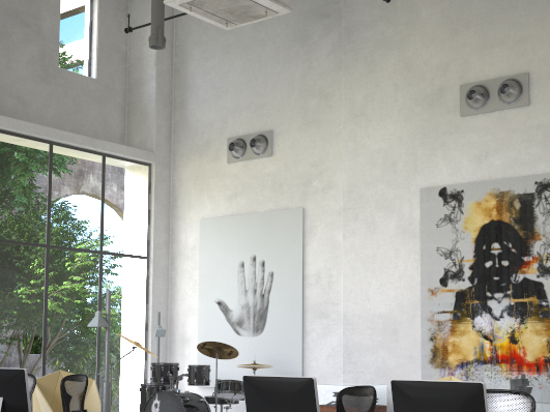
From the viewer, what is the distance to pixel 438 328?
12.8m

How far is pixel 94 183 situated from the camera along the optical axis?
4487 centimetres

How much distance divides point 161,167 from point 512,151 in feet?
23.0

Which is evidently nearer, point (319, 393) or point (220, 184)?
point (220, 184)

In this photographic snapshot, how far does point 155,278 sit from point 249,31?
4.77 m

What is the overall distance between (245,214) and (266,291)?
4.72 feet

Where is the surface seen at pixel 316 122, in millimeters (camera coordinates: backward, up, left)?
(-15234, 1376, -689)

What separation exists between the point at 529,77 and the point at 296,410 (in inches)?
289

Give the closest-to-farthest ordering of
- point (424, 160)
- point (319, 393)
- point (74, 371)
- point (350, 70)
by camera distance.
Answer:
point (424, 160), point (350, 70), point (74, 371), point (319, 393)

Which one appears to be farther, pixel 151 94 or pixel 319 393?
pixel 319 393

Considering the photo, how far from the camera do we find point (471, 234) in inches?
499

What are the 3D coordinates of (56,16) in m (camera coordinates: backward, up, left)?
(-16.46, 3.38, 3.90)

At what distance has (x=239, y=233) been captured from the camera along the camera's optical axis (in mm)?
15926

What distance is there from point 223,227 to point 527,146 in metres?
5.90

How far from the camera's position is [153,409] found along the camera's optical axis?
535 inches

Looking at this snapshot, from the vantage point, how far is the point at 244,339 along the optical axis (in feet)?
51.0

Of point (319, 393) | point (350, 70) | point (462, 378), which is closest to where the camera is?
point (462, 378)

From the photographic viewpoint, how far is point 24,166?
35.0 metres

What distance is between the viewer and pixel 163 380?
13925mm

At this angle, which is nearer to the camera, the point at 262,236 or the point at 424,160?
the point at 424,160

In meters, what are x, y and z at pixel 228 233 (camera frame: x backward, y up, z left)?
(-16.10, -0.49, 0.82)

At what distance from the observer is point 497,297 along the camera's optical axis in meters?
12.3

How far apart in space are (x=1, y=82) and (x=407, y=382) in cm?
1116
